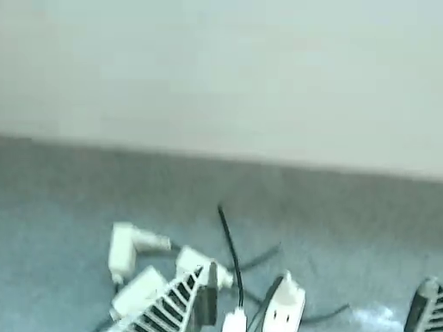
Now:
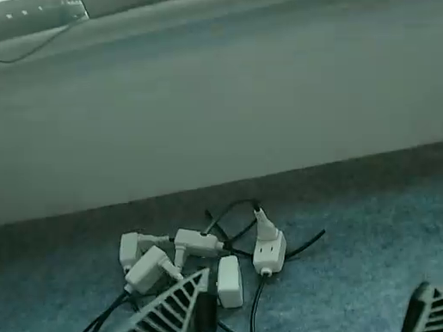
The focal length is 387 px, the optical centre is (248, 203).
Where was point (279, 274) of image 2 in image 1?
out of view
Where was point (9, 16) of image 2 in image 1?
out of view
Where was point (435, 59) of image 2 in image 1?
out of view
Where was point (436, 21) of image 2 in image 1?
out of view
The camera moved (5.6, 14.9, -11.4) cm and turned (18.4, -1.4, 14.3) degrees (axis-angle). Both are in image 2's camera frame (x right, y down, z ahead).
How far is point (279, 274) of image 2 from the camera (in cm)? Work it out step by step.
Same point in image 1: out of view, so can't triangulate
Depth ≈ 40.3 cm
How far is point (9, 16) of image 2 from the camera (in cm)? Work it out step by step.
Same point in image 1: out of view, so can't triangulate
Depth ≈ 44.8 cm
